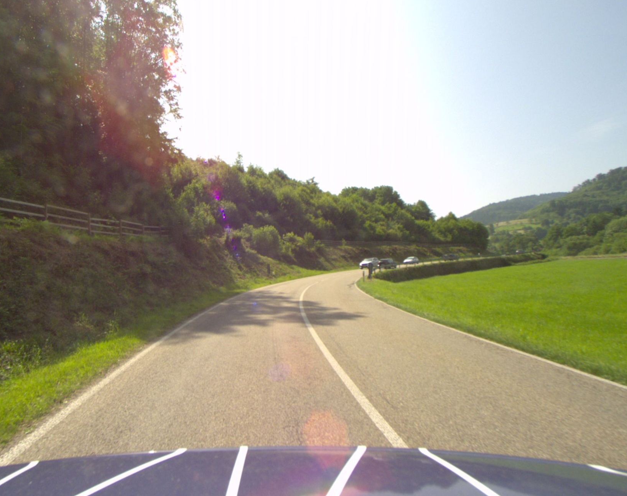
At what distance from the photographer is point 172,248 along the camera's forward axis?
21.4 m

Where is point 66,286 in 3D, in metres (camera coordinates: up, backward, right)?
(-1.10, -9.05, -7.31)

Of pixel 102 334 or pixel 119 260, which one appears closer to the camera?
pixel 102 334

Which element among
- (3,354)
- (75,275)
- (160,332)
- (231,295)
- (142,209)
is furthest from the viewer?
(142,209)

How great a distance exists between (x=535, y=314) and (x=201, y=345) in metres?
17.4

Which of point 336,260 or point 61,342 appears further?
point 336,260

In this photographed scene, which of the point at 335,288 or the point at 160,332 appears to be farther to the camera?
the point at 335,288

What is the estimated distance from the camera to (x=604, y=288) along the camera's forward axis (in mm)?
29417

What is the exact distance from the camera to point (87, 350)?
706cm

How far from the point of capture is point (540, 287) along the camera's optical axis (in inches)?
1401

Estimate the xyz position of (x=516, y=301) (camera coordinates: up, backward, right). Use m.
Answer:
(-3.50, -25.30, 12.57)

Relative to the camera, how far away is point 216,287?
21798mm

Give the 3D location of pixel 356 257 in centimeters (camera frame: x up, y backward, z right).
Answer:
(-187, -6734, 725)

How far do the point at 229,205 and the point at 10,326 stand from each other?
158 feet

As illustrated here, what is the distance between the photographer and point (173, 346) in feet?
23.4

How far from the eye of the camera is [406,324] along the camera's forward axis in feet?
32.5

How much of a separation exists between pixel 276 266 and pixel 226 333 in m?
29.2

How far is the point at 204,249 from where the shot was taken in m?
27.2

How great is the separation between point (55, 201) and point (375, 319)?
2032cm

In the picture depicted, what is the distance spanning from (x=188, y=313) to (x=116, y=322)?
2.88 m

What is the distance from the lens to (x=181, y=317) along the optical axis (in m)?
10.9

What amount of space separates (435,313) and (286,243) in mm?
38752

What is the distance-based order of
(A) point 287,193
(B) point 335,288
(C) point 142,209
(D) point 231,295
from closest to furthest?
(D) point 231,295
(B) point 335,288
(C) point 142,209
(A) point 287,193
